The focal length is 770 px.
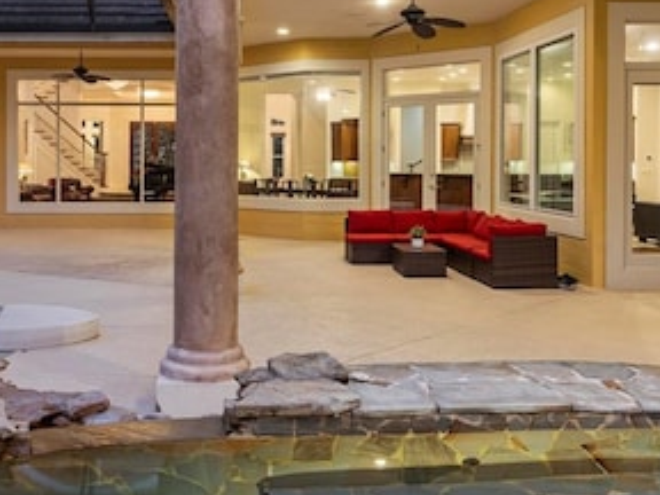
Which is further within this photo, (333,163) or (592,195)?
(333,163)

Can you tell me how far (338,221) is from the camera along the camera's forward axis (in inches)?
473

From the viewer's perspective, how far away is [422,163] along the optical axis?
11.6m

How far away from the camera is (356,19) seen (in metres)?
10.2

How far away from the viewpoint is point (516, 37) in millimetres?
9602

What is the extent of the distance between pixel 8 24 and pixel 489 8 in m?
6.48

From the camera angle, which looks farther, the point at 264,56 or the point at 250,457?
the point at 264,56

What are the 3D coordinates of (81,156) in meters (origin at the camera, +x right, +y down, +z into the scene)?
(-4.57, -1.66, 13.59)

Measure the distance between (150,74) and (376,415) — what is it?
10609 millimetres

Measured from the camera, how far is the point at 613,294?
774 centimetres

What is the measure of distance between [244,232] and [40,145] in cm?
420

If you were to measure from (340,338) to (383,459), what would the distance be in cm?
182

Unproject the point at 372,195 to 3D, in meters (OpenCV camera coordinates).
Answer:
(0.61, -0.81, 11.85)

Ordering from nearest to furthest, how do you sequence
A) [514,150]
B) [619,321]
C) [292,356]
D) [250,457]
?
[250,457] → [292,356] → [619,321] → [514,150]

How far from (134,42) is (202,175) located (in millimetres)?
7330

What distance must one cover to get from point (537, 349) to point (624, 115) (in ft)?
11.3

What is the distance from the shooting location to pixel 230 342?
4.19 meters

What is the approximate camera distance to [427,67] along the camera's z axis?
1114 centimetres

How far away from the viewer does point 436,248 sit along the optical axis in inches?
353

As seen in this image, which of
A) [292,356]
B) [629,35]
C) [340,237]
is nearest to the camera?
[292,356]

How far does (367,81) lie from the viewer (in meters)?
11.7

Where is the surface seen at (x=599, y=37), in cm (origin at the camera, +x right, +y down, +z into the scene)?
(259, -206, 772)
